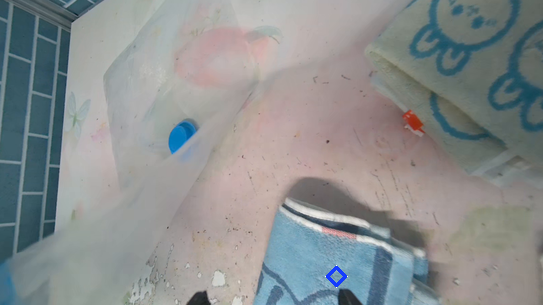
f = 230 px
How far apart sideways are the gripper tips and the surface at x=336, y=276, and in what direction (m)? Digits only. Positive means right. 0.056
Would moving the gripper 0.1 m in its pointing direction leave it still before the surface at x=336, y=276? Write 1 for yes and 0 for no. 0
